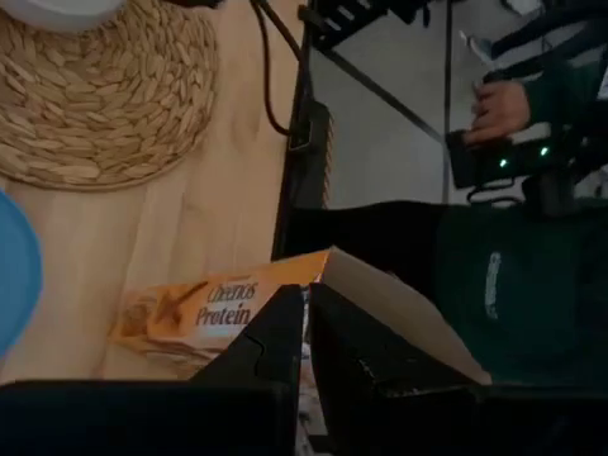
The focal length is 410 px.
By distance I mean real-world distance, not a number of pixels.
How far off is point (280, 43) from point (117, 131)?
1.088ft

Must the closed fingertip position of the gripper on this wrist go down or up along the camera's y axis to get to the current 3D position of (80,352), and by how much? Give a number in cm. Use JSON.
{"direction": "down", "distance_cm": 11.1}

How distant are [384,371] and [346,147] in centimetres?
208.7

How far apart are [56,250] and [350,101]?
194.4 centimetres

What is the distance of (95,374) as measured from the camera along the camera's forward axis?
1.365 feet

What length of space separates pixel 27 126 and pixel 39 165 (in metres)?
0.041

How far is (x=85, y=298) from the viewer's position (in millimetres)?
419

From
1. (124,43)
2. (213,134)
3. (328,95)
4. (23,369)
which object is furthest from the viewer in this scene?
(328,95)

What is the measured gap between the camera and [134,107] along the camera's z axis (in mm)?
474

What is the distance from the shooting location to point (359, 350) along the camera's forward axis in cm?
7.0

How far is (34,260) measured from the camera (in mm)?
371

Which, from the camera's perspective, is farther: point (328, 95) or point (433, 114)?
point (433, 114)

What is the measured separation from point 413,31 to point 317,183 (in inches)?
95.96

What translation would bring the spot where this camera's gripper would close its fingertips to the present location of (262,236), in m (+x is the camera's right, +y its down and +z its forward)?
(-0.062, -0.008, 0.482)

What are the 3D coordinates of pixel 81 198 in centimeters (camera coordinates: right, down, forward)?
(-24.3, -3.3, 42.8)

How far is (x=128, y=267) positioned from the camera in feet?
1.491

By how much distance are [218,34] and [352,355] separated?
60.8 cm

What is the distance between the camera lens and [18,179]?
1.261 feet

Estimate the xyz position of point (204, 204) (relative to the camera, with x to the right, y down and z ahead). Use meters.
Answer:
(-0.132, -0.031, 0.533)

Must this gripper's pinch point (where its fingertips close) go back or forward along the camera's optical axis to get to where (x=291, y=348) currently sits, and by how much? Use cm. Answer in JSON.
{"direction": "back", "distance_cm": 4.0}

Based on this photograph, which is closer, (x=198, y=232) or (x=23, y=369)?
(x=23, y=369)

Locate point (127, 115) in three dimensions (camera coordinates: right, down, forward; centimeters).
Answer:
(-20.8, -13.2, 46.7)

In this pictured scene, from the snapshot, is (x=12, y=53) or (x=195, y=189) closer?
(x=12, y=53)

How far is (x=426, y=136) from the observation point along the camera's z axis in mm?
2633

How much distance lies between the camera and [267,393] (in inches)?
1.36

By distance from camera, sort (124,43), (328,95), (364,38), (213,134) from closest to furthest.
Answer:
(124,43), (213,134), (328,95), (364,38)

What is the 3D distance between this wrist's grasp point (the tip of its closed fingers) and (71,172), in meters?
0.402
